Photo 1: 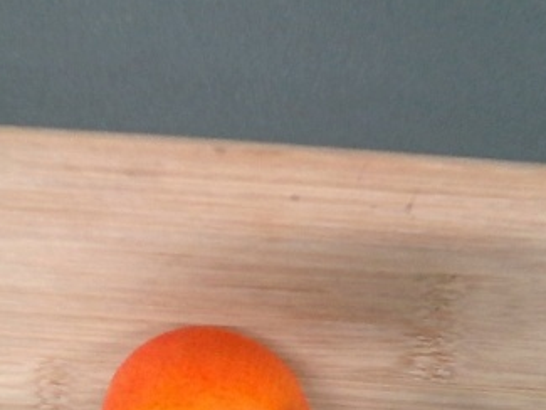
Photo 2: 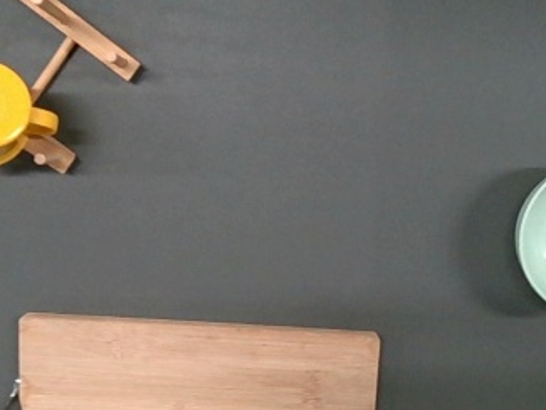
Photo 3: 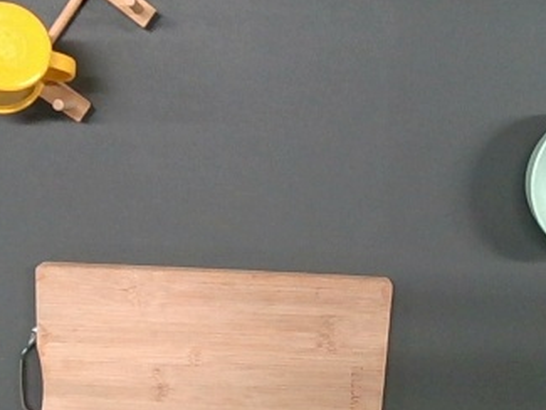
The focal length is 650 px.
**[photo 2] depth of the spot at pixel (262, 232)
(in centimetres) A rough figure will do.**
59 centimetres

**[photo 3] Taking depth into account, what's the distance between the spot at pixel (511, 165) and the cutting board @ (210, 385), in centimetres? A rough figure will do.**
35 centimetres

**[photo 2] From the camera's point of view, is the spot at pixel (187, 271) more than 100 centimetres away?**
No

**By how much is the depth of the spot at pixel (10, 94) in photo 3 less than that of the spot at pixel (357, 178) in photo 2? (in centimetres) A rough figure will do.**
9 centimetres

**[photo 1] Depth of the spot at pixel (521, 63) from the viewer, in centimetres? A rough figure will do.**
21 centimetres

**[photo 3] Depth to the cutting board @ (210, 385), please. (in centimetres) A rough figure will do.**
61 centimetres

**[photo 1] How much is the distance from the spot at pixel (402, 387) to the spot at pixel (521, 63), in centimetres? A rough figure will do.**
11 centimetres

